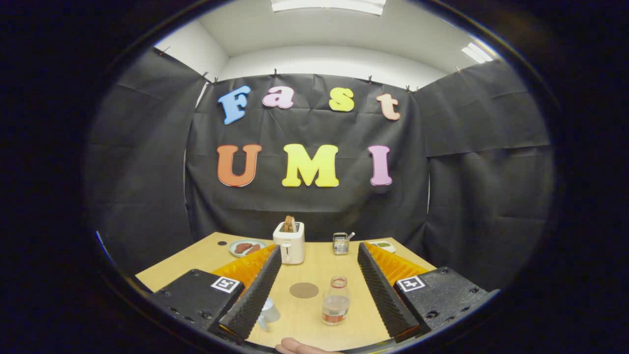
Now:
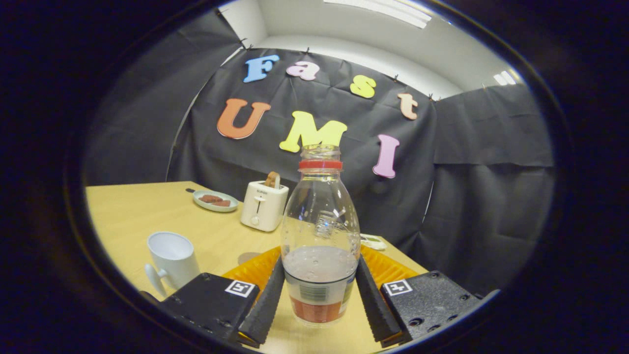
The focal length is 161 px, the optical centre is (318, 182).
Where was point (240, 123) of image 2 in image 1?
[238, 170]
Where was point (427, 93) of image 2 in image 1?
[404, 86]
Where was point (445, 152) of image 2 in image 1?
[435, 145]
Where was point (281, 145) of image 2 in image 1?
[283, 183]
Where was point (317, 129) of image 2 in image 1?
[311, 158]
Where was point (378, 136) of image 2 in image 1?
[368, 149]
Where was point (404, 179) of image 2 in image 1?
[401, 179]
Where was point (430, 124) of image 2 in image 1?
[414, 118]
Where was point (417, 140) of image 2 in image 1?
[405, 139]
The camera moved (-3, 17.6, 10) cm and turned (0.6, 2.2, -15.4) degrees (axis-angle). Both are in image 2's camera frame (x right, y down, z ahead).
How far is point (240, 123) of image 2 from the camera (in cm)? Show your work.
Match in image 1: (238, 170)
Lens distortion: too large to triangulate
Estimated depth ≈ 80.9 cm
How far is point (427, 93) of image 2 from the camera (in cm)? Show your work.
Match in image 1: (404, 86)
Lens distortion: too large to triangulate
Estimated depth ≈ 102.6 cm
